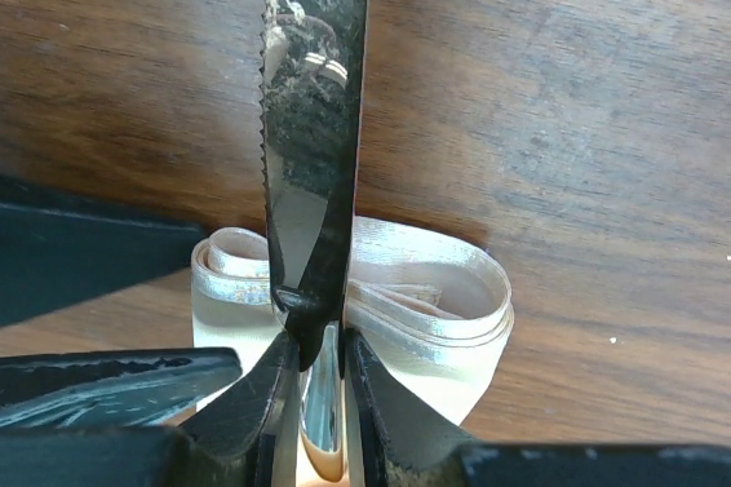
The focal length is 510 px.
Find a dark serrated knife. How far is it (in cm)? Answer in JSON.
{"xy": [315, 1], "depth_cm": 8.2}
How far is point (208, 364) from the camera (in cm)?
12.1
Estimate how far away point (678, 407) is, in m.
0.169
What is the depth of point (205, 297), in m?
0.140
